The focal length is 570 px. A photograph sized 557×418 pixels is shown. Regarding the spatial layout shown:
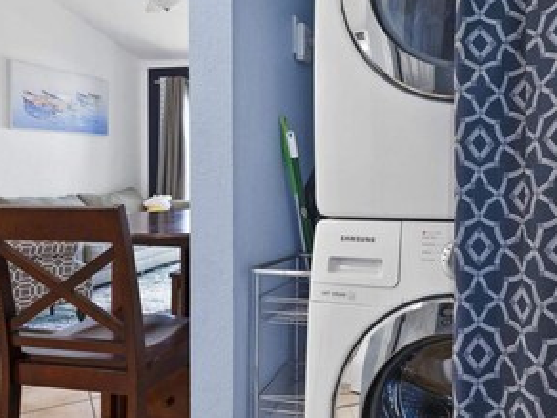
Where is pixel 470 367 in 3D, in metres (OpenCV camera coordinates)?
(0.37, 0.30, 1.07)

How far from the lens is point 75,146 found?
20.0 ft

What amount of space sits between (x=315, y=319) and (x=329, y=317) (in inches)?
1.5

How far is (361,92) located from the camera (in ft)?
4.22

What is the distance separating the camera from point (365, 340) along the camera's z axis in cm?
129

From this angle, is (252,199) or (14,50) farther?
(14,50)

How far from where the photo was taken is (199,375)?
1630 millimetres

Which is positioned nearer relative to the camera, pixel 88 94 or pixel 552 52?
pixel 552 52

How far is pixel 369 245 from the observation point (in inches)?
51.4

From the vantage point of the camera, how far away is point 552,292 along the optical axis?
0.97 meters

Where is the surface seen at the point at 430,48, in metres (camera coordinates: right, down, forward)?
(0.36, -0.37, 1.26)

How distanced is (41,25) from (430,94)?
16.9 feet

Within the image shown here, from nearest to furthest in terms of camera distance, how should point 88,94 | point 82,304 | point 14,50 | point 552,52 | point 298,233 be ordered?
1. point 552,52
2. point 82,304
3. point 298,233
4. point 14,50
5. point 88,94

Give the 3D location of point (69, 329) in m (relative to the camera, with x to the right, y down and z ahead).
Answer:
(-0.58, 0.34, 1.81)

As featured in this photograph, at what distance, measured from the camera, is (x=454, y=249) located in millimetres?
1081

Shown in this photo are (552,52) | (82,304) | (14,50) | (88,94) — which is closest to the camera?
(552,52)

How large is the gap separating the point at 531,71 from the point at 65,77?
5.57m

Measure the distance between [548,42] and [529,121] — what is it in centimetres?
15

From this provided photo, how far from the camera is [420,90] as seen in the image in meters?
1.23

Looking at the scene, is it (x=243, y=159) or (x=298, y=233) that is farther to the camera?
(x=298, y=233)

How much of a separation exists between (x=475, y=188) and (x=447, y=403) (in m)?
0.61

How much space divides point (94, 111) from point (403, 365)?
221 inches

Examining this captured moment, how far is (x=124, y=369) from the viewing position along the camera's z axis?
1.55 metres
